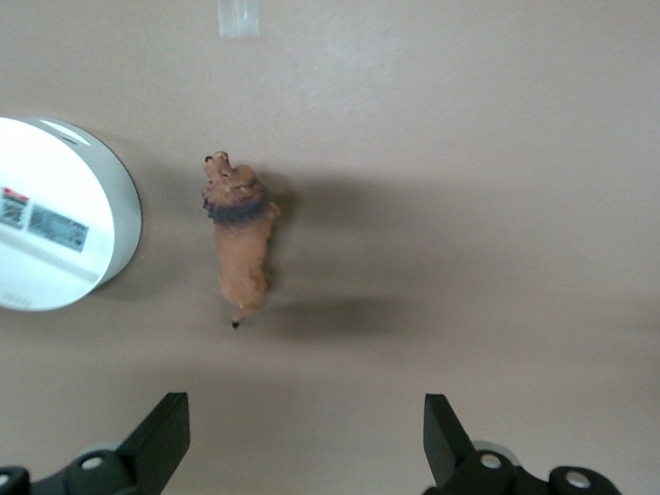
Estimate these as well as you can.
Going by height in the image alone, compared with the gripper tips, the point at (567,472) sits lower.
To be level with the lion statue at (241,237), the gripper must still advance 2.2 in.
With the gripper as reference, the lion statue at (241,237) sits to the left.
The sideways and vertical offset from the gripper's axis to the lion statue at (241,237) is 1.5 in left and 2.6 in up.
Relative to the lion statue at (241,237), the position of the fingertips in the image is lower.
